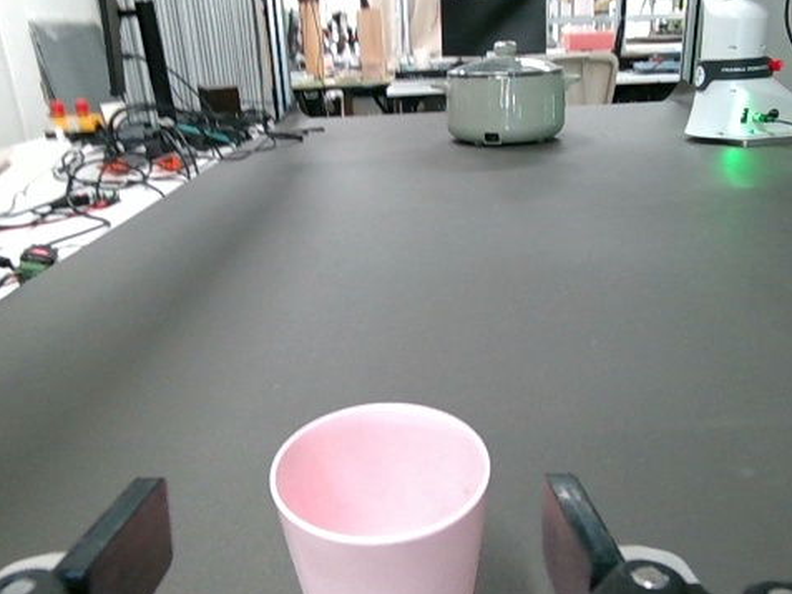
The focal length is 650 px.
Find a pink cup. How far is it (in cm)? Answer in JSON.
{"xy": [379, 485], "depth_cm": 26.0}
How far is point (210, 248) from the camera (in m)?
0.756
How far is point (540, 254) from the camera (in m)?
0.665
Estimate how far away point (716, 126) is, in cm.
117.7
